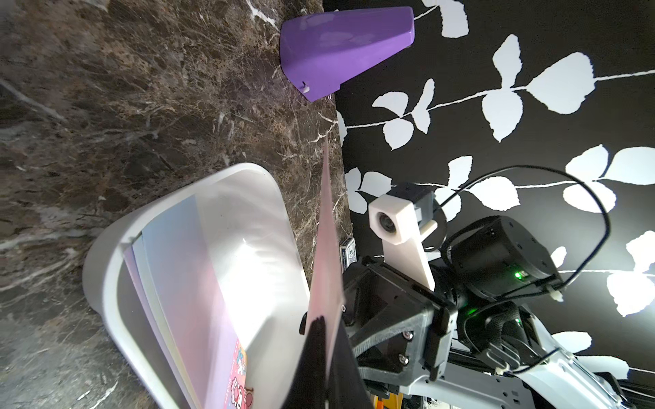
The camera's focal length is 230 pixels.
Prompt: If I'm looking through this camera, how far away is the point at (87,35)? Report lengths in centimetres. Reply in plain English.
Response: The point at (87,35) is at a depth of 16.1 centimetres.

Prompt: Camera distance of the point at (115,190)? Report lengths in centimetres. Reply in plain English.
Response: The point at (115,190) has a depth from the camera of 17.2 centimetres.

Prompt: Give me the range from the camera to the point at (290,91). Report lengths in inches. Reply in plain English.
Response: The point at (290,91) has a depth from the camera of 15.6 inches.

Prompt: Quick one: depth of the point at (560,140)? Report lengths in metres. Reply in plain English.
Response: The camera is separated from the point at (560,140) by 0.483 metres.

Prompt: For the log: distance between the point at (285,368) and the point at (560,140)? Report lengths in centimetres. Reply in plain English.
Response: A string stretched from the point at (285,368) to the point at (560,140) would measure 66.1 centimetres.

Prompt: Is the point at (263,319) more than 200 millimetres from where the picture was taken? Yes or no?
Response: Yes.

